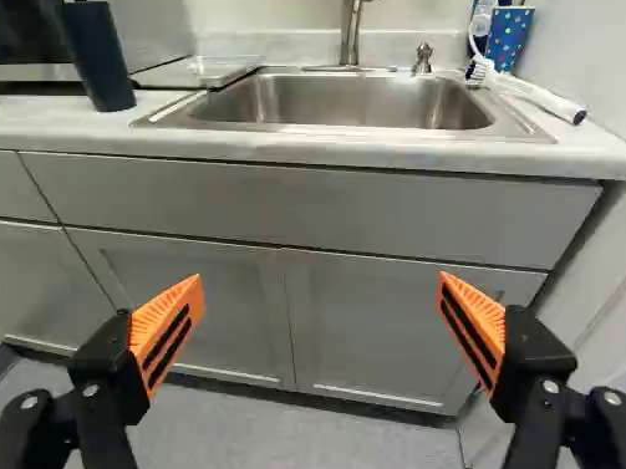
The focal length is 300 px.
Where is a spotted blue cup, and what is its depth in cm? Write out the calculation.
Position in the image: (512, 20)
Edges: (490, 33), (525, 41)
Apparent size = sqrt((525 - 490)^2 + (41 - 33)^2) = 36 px
Physical size ≈ 7.9 cm
Depth = focal length * physical size / apparent size = 300 * 7.9 / 36 = 65.8 cm
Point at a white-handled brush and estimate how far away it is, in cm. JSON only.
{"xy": [482, 74], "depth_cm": 60.2}
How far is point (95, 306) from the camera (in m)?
0.767
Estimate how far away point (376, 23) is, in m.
0.841
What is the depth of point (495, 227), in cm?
44.2
